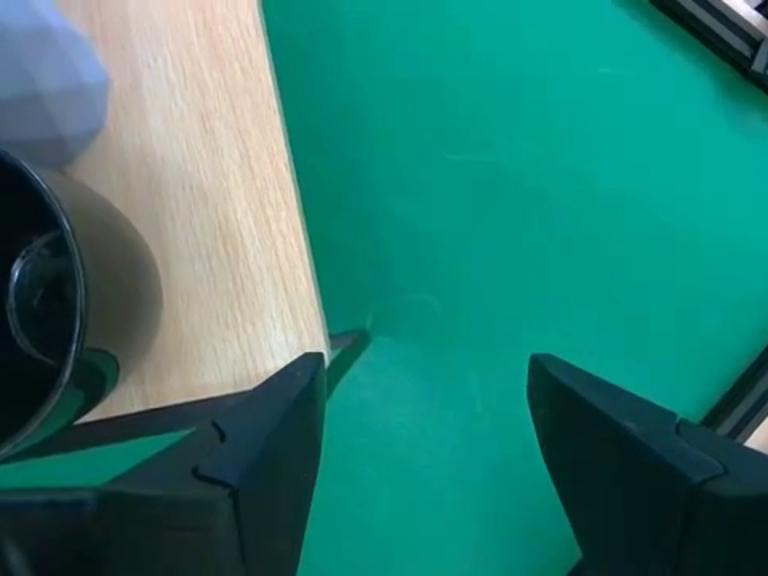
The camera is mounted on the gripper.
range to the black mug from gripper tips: 0.219 m
